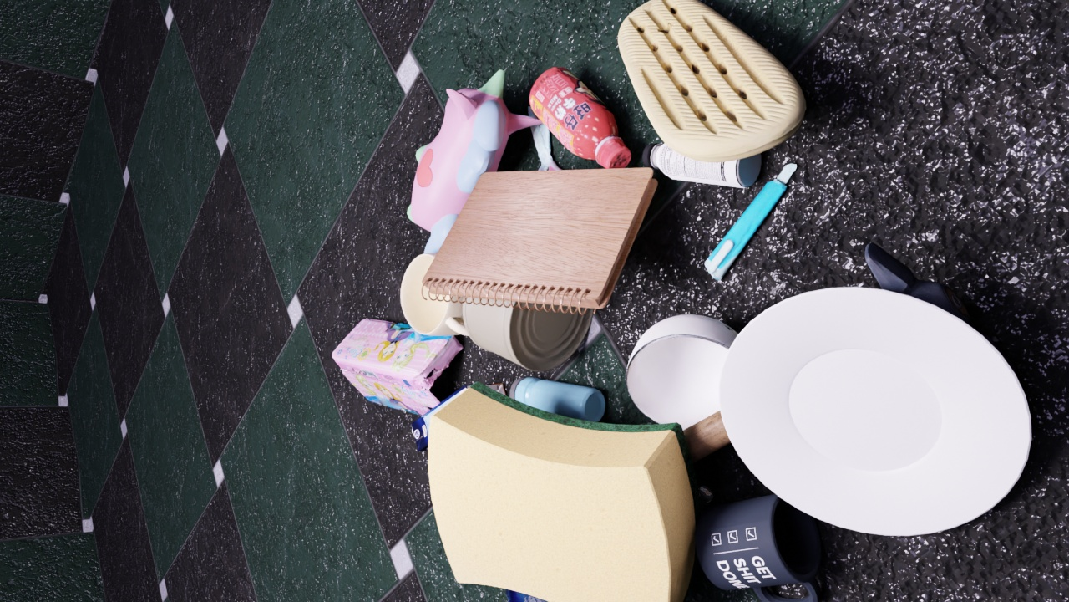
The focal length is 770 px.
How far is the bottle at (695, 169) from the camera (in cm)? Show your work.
Edge pixels: (642, 158), (759, 172)
Real size ≈ 11.0 cm
Apparent size = sqrt((759 - 642)^2 + (172 - 158)^2) = 118 px
Distance from the camera = focal length * real size / apparent size = 770 * 11.0 / 118 = 71.8 cm
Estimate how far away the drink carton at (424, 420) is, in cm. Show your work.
Edge pixels: (414, 442), (503, 383)
Real size ≈ 13.3 cm
Apparent size = sqrt((503 - 414)^2 + (442 - 383)^2) = 107 px
Distance from the camera = focal length * real size / apparent size = 770 * 13.3 / 107 = 95.7 cm
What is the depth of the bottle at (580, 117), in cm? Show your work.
Edge pixels: (537, 78), (626, 167)
Real size ≈ 13.3 cm
Apparent size = sqrt((626 - 537)^2 + (167 - 78)^2) = 126 px
Distance from the camera = focal length * real size / apparent size = 770 * 13.3 / 126 = 81.3 cm
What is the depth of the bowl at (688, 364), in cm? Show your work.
Edge pixels: (682, 314), (682, 428)
Real size ≈ 10.3 cm
Apparent size = 428 - 314 = 114 px
Distance from the camera = focal length * real size / apparent size = 770 * 10.3 / 114 = 69.6 cm
